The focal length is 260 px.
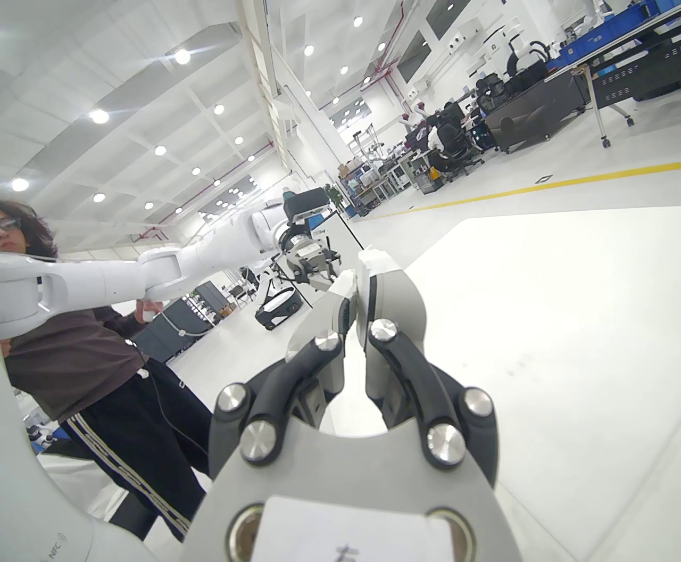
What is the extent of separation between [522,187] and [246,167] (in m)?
6.552

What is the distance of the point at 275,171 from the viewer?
695.2 centimetres

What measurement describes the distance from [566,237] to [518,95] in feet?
13.130

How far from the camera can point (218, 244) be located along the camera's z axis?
55.6cm

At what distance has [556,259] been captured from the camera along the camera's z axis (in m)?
0.408

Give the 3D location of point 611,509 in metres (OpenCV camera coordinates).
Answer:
(0.190, 0.177, 0.164)

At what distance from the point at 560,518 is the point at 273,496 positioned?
0.262 meters

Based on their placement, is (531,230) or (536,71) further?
(536,71)

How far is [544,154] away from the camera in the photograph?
2.995m

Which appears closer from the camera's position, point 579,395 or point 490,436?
point 490,436

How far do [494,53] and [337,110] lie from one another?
14.920ft

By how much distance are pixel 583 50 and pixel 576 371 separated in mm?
2615

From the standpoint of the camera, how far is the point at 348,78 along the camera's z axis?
263.51 inches

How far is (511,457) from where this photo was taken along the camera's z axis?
0.237 m

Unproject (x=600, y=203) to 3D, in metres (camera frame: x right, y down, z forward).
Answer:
(1.564, -0.425, 1.554)

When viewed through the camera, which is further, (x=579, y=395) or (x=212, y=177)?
(x=212, y=177)

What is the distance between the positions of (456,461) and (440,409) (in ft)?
0.042

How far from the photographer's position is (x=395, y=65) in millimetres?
6770

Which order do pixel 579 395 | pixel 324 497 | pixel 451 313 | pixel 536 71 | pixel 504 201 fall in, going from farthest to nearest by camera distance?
1. pixel 536 71
2. pixel 504 201
3. pixel 451 313
4. pixel 579 395
5. pixel 324 497

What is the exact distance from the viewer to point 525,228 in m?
0.541

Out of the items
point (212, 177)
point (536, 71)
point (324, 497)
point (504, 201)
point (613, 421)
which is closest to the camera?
point (324, 497)

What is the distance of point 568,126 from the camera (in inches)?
126.22

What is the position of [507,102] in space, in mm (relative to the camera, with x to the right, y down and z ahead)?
(2124, -2304, 3410)
